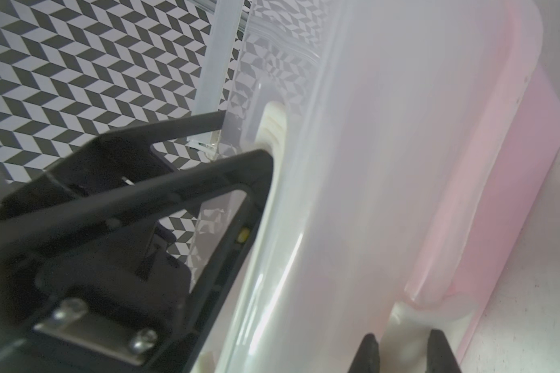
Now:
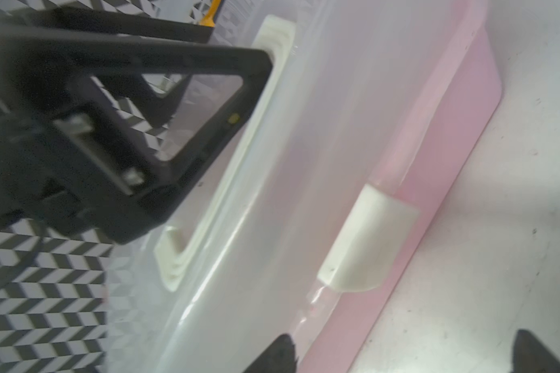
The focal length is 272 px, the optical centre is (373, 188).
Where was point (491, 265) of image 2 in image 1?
out of view
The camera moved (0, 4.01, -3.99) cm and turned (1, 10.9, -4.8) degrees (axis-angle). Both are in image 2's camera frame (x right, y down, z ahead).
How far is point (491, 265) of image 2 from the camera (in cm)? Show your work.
Match in image 1: out of view, so can't triangulate
Depth ≈ 16.3 cm
